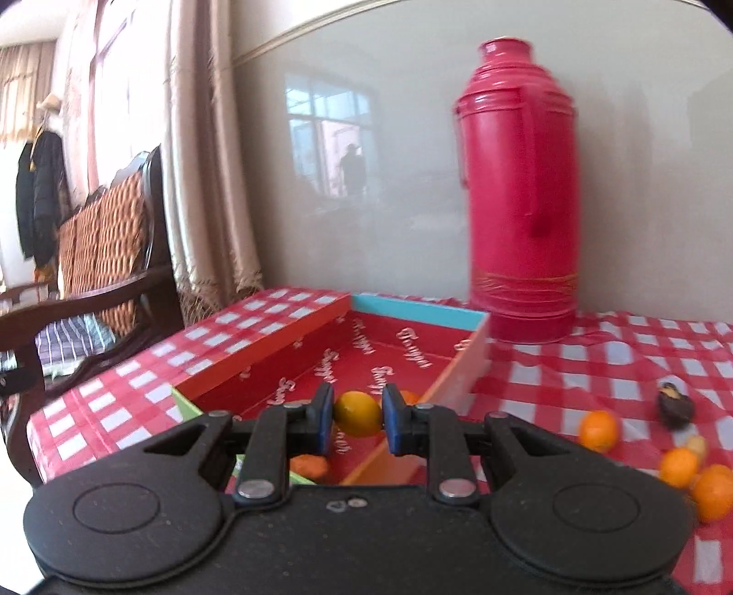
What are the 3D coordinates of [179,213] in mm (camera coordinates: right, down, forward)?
(-366, -198, 610)

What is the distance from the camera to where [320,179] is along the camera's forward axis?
606mm

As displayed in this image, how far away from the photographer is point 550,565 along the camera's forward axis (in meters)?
0.03

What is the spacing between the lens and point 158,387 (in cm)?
33.9

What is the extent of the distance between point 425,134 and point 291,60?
337 mm

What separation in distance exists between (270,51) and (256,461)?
30.85 inches

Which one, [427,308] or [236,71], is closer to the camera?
[427,308]

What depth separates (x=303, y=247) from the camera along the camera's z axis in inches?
26.63

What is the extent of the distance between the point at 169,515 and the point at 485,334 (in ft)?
0.98

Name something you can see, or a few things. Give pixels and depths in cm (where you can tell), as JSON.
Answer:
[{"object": "small yellow-orange citrus fruit", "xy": [357, 413]}, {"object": "red cardboard box", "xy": [414, 355], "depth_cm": 36.2}]

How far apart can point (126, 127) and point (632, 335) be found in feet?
5.81

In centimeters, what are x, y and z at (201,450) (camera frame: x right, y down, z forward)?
(-3.6, 3.2, 6.8)

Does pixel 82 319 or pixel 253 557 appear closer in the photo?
pixel 253 557

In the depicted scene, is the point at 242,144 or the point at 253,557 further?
the point at 242,144

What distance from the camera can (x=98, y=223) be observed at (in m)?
0.95

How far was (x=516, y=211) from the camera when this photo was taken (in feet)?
1.04

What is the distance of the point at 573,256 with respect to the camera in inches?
12.98

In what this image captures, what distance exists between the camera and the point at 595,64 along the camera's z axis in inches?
11.77
